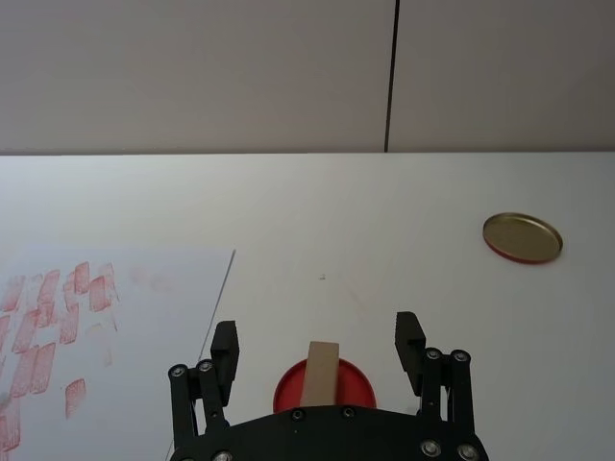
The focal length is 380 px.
Is the surface at x=315, y=319 at a shallower depth than the surface at x=442, y=46? Yes or no? -> Yes
Quick one: the surface at x=589, y=402 nearer the lens than the surface at x=406, y=422? Yes or no? -> No
The surface at x=322, y=249 and the surface at x=504, y=439: which of them is farther from the lens? -> The surface at x=322, y=249
Calculate the distance from the surface at x=589, y=402 to the surface at x=504, y=439. [cm] -> Approx. 6.6 cm
Distance between the surface at x=322, y=249 and the surface at x=221, y=298 please
[cm] -> Approx. 10.5 cm
From the camera, how far is the surface at x=221, y=298? [cm] -> Approx. 32.7 cm
